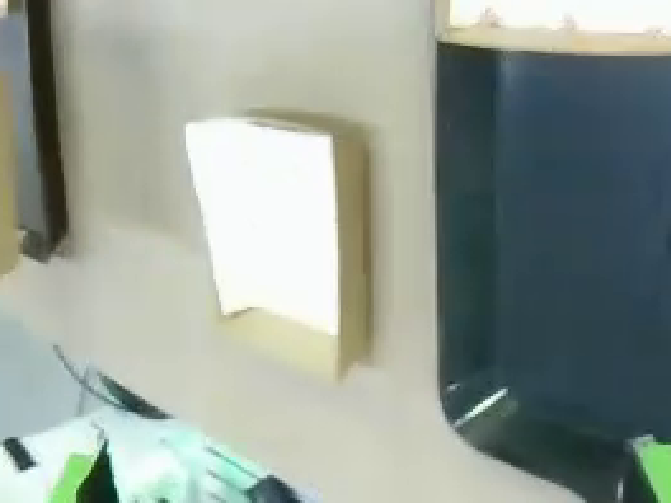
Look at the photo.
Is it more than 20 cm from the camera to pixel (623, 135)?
yes

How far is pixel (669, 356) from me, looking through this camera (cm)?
37.6

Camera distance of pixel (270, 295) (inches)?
23.4

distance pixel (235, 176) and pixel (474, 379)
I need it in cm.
20.7

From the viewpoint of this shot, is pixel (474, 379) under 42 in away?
yes

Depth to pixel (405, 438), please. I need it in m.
0.525

